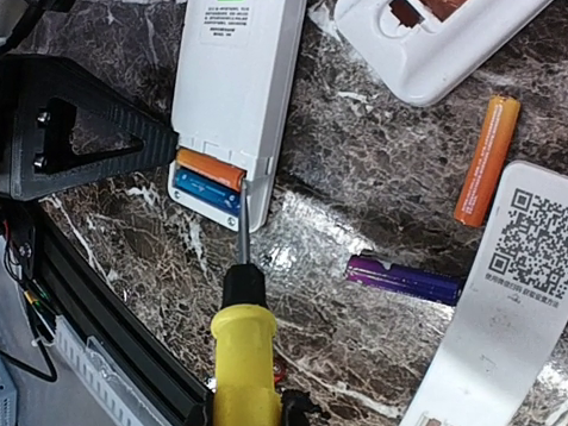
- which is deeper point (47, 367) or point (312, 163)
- It's point (47, 367).
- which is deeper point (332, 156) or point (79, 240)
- It's point (79, 240).
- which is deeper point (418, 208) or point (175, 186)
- It's point (175, 186).
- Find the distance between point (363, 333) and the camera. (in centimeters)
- I'd say 16.0 centimetres.
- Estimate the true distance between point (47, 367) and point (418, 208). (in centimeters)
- roughly 41.4 centimetres
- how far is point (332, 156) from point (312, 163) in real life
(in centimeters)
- Close to 0.9 centimetres.
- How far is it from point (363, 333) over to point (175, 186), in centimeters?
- 10.9 centimetres
